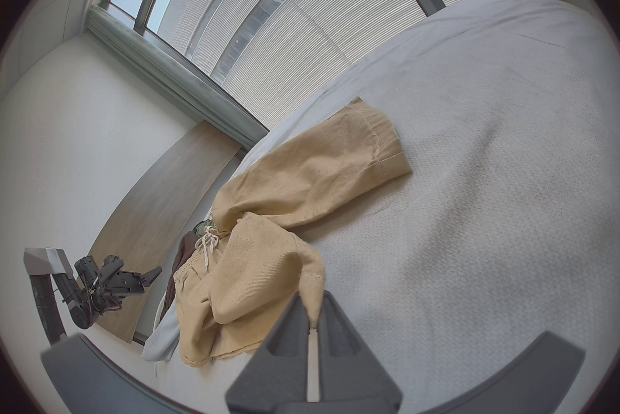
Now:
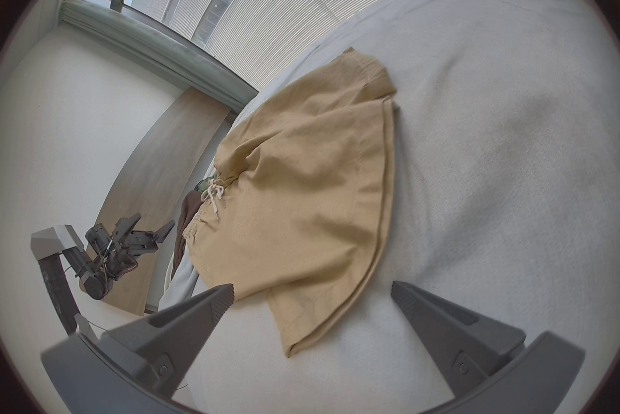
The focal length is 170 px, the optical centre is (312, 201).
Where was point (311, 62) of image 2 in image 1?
[318, 108]
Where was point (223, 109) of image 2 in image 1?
[234, 145]
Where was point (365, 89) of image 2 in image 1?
[372, 169]
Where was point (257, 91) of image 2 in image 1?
[267, 131]
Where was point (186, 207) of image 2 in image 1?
[183, 248]
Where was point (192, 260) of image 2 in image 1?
[178, 309]
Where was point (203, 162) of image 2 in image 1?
[207, 199]
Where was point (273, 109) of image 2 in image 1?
[270, 167]
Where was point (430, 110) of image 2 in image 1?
[459, 218]
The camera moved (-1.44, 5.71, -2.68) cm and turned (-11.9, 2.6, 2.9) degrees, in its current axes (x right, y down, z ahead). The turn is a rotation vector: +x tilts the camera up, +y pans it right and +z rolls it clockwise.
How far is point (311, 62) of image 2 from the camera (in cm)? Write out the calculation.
Same point in image 1: (318, 108)
Lens distortion: too large to triangulate
Depth by eye ≈ 43.9 cm
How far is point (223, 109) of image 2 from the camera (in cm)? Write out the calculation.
Same point in image 1: (234, 145)
Lens distortion: too large to triangulate
Depth by eye ≈ 115.6 cm
